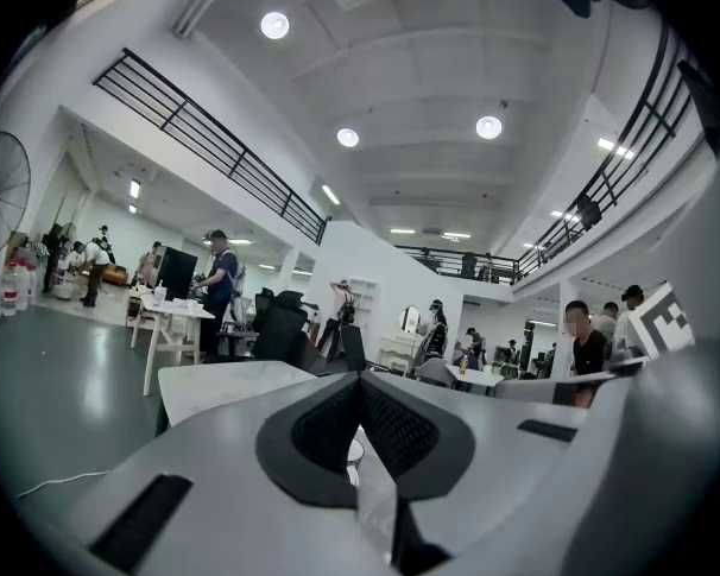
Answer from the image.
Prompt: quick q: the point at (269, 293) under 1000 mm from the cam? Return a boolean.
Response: false

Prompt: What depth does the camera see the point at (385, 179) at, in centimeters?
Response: About 565.7 cm from the camera.

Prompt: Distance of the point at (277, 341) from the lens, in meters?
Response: Close to 1.315 m.

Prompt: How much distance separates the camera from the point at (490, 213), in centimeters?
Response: Approximately 530.4 cm.

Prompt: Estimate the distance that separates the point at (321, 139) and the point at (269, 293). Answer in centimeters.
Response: Around 446.3 cm, point to point.

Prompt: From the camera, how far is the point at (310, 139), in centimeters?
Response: I'd say 389.1 cm.

